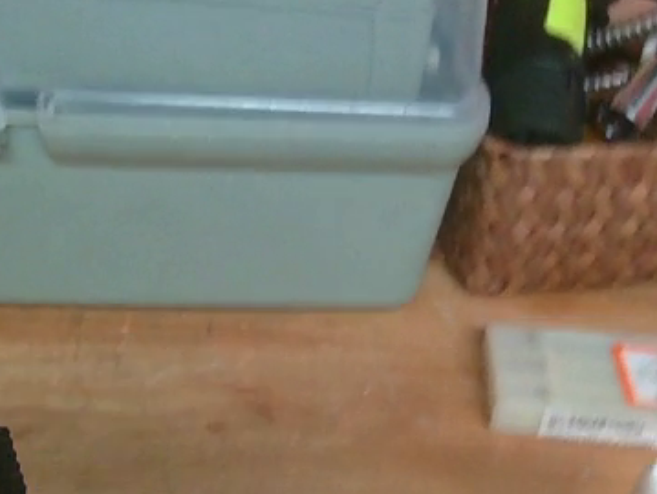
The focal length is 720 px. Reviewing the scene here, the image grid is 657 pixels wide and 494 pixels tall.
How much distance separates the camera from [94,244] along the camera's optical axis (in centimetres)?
30.2

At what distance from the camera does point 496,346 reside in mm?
310

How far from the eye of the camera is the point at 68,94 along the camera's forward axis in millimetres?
256

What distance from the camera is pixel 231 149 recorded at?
0.26m

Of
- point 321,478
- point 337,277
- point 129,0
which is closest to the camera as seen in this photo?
point 129,0

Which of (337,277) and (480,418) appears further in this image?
(337,277)

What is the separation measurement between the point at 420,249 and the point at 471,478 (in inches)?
3.82

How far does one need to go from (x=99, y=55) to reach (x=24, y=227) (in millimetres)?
83

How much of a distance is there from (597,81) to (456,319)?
149mm

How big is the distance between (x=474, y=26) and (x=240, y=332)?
17.0cm

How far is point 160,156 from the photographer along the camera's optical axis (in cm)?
26.7

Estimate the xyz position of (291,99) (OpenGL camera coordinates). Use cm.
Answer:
(-1.3, 5.4, -26.2)

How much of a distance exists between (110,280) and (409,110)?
0.498 feet

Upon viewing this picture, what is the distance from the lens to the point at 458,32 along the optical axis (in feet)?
0.85

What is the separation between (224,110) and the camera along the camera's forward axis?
0.846ft

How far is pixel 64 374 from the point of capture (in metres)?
0.31

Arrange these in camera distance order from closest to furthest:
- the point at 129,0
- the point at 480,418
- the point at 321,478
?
the point at 129,0 < the point at 321,478 < the point at 480,418

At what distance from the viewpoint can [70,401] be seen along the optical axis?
29.8 cm

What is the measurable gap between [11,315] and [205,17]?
0.17m

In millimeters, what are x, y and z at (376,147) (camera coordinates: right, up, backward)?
(18, 38, -267)

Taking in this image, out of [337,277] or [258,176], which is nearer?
[258,176]

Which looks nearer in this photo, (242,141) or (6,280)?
(242,141)

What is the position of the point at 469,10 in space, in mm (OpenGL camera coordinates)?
(52, 87, -255)
